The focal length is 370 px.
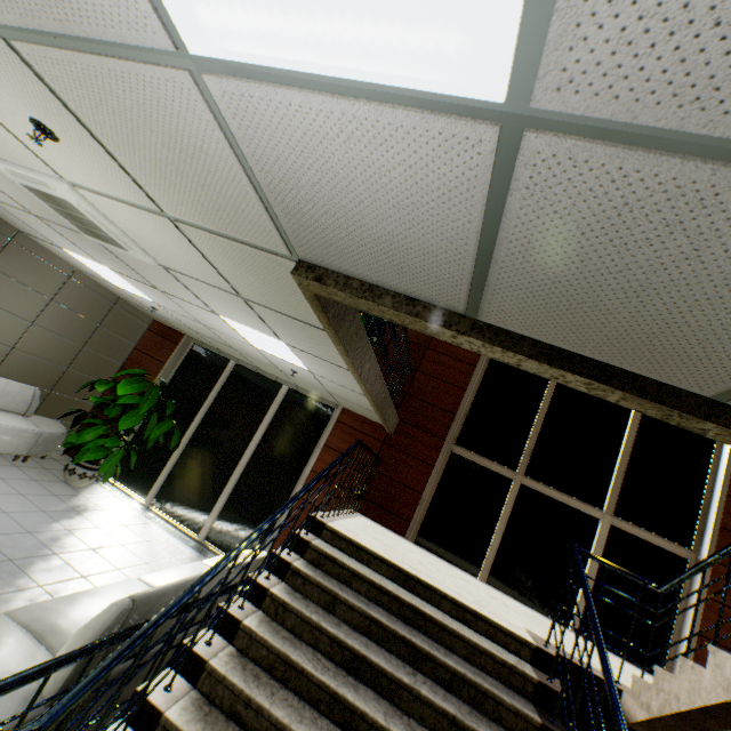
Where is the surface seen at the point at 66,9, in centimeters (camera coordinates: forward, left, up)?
(116, 95, 113)

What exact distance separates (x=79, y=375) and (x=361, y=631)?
740 cm

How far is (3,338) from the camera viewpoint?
19.7 ft

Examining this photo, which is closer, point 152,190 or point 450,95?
point 450,95

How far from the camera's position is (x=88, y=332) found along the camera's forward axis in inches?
283

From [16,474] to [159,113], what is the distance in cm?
681

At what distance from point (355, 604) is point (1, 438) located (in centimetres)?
622

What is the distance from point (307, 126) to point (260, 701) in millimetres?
3158

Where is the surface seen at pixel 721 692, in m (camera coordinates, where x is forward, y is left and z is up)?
(2.41, -2.34, -2.15)

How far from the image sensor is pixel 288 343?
4098 millimetres

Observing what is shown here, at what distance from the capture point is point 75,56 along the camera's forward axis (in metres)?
1.34

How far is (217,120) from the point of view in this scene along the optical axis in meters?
1.32

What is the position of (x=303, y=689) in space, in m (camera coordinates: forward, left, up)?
(2.56, 0.44, -2.27)

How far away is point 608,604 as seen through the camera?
17.7ft

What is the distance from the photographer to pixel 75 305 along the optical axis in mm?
6797

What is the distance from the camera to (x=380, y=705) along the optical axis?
2590 mm

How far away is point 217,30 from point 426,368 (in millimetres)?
6242

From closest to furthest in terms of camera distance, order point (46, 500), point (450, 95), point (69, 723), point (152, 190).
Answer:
point (450, 95), point (69, 723), point (152, 190), point (46, 500)

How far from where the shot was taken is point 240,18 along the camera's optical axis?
3.03ft

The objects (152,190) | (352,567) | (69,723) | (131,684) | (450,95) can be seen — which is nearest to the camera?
(450,95)

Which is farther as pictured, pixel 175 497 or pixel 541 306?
pixel 175 497

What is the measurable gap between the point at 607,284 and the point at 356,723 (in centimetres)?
306

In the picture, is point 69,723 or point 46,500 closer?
point 69,723
